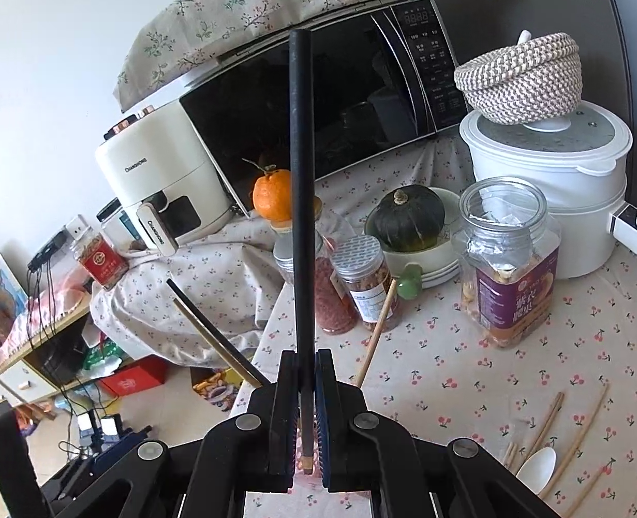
- nearest to cam (the point at (475,338)|the point at (131,303)): point at (475,338)
- the point at (352,288) distance from viewpoint (m): 0.358
- which farther the point at (127,207) vs the point at (98,421): point at (98,421)
- the point at (433,54) depth (from camera) (m): 0.422
- viewer distance to the point at (435,388) (m): 0.312
- range the point at (435,388) to the point at (98,421) (m): 1.027
- est. distance the point at (131,303) to the point at (475,338) (m): 0.680
